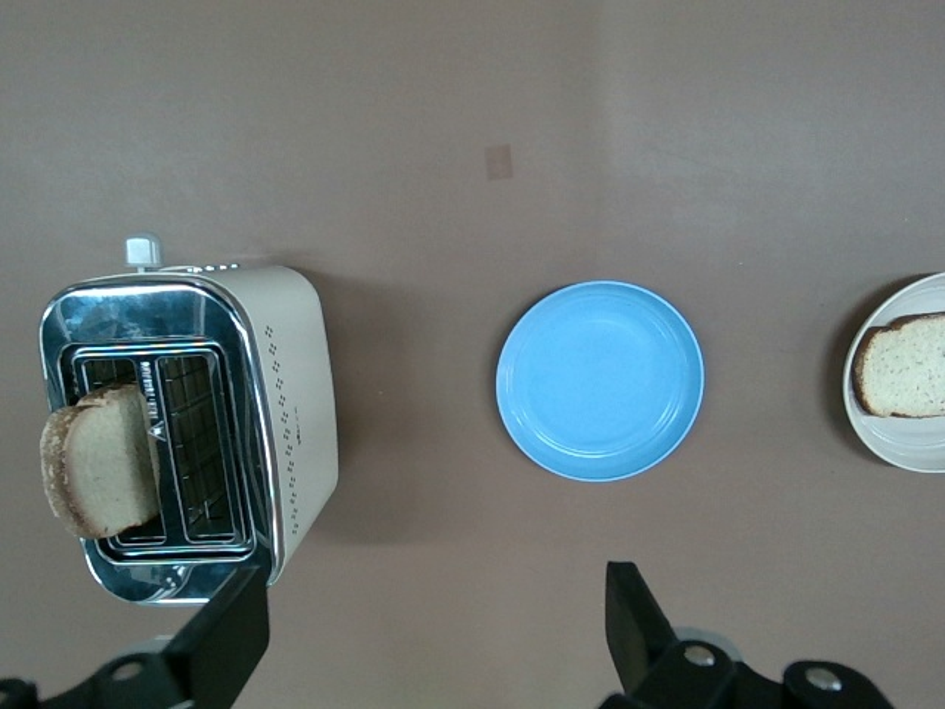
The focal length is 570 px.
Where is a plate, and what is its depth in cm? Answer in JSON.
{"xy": [601, 372], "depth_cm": 56.1}
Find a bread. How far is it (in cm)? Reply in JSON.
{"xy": [96, 446], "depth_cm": 37.9}
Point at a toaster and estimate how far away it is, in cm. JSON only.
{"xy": [222, 346], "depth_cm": 38.5}
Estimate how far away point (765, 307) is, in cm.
55.0
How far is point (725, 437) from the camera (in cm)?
57.8
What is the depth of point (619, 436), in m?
0.572
